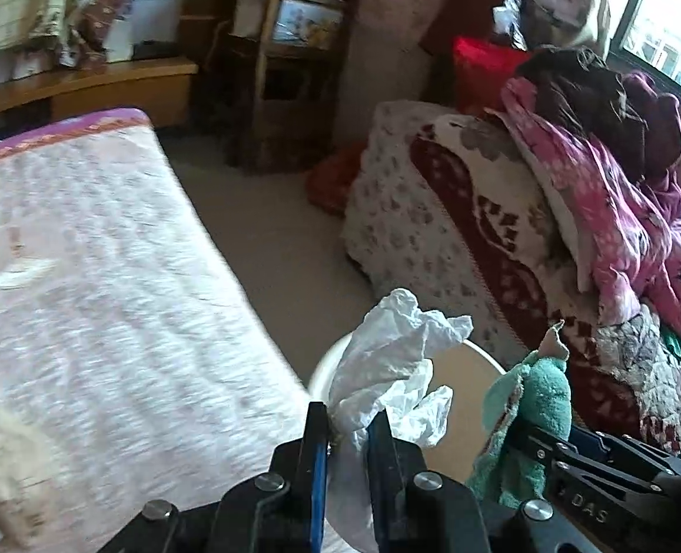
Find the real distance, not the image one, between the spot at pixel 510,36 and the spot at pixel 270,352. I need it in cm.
123.3 cm.

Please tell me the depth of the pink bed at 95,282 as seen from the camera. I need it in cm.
24.4 cm.

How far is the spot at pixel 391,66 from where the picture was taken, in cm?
133.0 cm.

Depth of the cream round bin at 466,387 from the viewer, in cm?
42.7 cm.

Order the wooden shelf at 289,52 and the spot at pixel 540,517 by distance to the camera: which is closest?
The spot at pixel 540,517.

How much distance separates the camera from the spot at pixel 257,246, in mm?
1028 mm.

